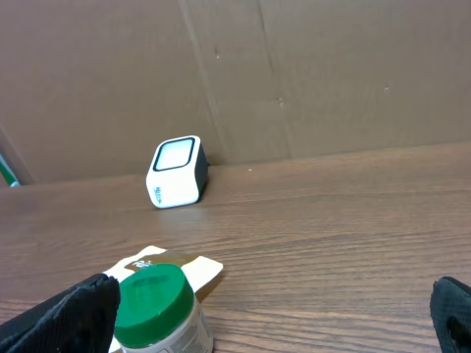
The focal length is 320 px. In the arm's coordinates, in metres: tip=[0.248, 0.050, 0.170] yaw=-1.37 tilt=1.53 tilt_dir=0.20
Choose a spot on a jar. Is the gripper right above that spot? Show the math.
Jar: at (160, 320)
Where the gripper would land: below the picture
Error right in the picture ≈ -0.113 m
Error up in the picture ≈ 0.091 m
Picture right, in the arm's axes = (cos(yaw), sin(yaw)) = (cos(-1.37), sin(-1.37)) = (0.199, -0.980)
Picture up, in the arm's axes = (-sin(yaw), cos(yaw)) = (0.980, 0.199)
Move = error right · picture right + error up · picture up = -0.113 · (0.199, -0.980) + 0.091 · (0.980, 0.199) = (0.067, 0.129) m
Target = tip + move = (0.248, 0.050) + (0.067, 0.129) = (0.315, 0.179) m
Length of the move = √(0.067² + 0.129²) = 0.145 m
Lined up (within 0.02 m)? 0.145 ≥ 0.02, so no
